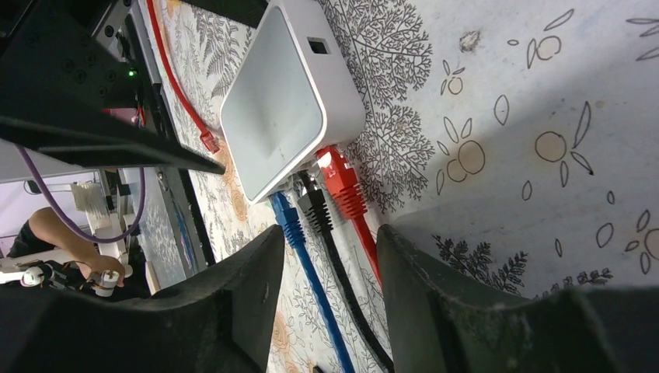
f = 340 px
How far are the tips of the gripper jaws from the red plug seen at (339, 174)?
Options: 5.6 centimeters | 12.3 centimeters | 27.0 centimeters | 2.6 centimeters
2.6 centimeters
